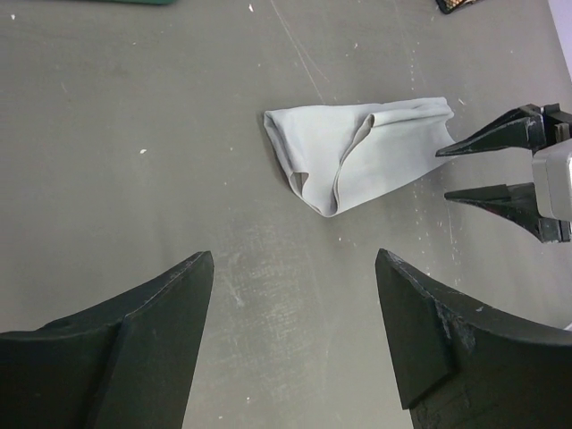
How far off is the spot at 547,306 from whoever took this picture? 44.0 cm.
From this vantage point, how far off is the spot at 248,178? 26.9 cm.
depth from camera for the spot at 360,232 31.2 cm.
